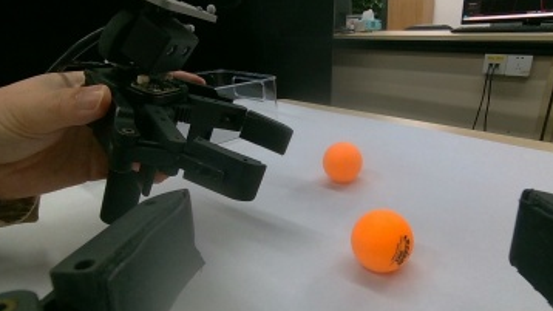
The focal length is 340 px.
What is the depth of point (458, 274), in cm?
21.7
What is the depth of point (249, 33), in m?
0.972
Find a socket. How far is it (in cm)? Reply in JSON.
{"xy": [498, 59], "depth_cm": 133.4}
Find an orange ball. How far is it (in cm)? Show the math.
Pixel: (382, 235)
Edges: (360, 218), (404, 262)
Span in the image = √((404 - 360)² + (262 - 218)²) = 62 px
Actual span ≈ 3.7 cm
Distance from the camera = focal length × actual span / span in the image = 340 × 3.7 / 62 = 20.3 cm
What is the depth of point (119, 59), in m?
0.201
